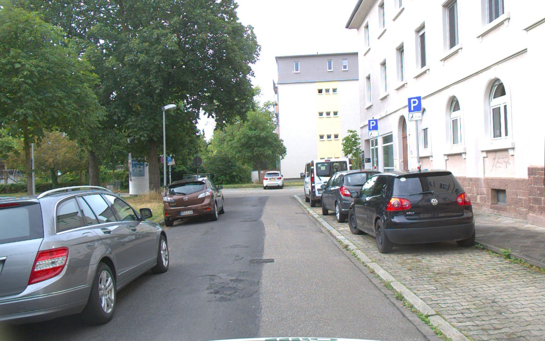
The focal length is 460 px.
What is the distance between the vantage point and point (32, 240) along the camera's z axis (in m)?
4.10

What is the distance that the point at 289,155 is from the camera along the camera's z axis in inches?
2285

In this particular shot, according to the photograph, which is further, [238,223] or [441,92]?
[441,92]

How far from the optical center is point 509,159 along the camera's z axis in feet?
38.0

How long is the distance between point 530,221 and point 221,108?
17.9 m

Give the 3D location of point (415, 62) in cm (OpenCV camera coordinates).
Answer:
(550, -400, 1824)

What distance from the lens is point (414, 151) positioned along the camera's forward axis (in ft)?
61.7

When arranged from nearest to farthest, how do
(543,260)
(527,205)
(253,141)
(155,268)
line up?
(543,260) < (155,268) < (527,205) < (253,141)

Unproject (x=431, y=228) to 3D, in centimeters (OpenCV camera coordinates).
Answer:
(271, 101, 801)

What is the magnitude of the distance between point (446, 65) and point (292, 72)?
43758 mm

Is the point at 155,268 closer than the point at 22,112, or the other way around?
the point at 155,268

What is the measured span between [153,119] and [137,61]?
9.17 feet

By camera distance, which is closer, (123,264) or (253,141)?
(123,264)

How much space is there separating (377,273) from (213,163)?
161ft

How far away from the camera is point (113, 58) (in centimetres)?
2226

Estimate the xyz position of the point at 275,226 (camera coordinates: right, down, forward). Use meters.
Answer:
(-0.04, 1.57, 12.88)

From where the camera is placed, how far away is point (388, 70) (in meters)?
22.2

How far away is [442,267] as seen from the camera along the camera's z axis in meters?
7.08

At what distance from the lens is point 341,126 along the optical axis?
57606 mm

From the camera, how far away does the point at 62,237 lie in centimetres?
429

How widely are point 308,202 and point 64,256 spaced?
18.9 meters

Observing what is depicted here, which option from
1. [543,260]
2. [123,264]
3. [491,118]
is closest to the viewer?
[123,264]

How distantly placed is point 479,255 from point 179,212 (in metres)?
9.48
